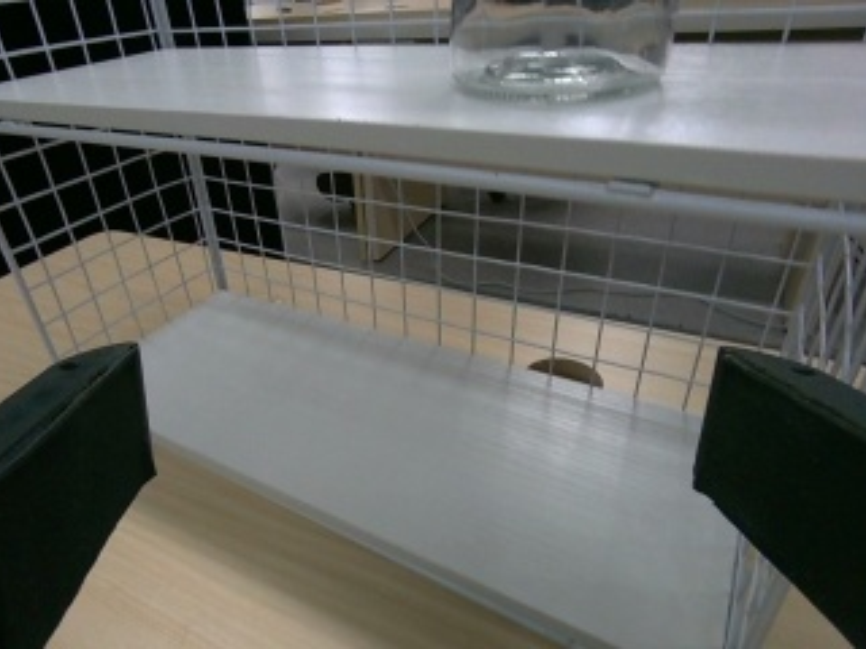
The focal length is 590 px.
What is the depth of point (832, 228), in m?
0.120
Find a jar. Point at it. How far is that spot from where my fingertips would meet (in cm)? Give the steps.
Where the fingertips would meet: at (410, 369), depth ≈ 11.2 cm
Jar: at (558, 50), depth ≈ 16.2 cm
Ahead = object depth − fingertip depth = 16.2 − 11.2 = 5.0 cm
Right of the fingertips ≈ 4.5 cm
Down from the fingertips ≈ -8.5 cm
Distance = √(ahead² + right² + down²) = √(5.0² + 4.5² + (-8.5)²) = 10.8 cm
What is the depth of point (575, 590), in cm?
24.5
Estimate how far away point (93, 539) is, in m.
0.079
